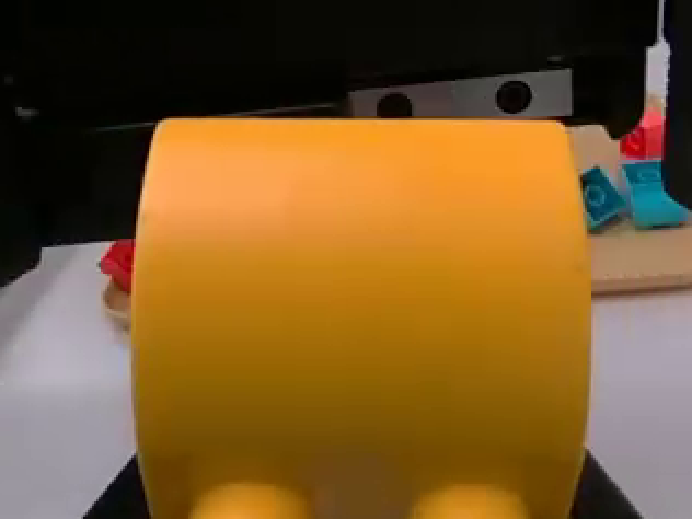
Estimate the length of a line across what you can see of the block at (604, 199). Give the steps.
True span: about 3.6 cm
Edges: (599, 166), (608, 224)
Span in pixels = sqrt((608 - 599)^2 + (224 - 166)^2) = 59 px
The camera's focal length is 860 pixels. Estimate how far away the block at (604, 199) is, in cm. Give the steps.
Distance from the camera = focal length * true span / span in pixels = 860 * 3.6 / 59 = 52.5 cm
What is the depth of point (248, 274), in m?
0.07
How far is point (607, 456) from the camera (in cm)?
37.0
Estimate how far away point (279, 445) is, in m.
0.07
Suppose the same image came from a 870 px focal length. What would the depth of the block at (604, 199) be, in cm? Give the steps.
Distance from the camera = focal length * true span / span in pixels = 870 * 3.6 / 59 = 53.1 cm
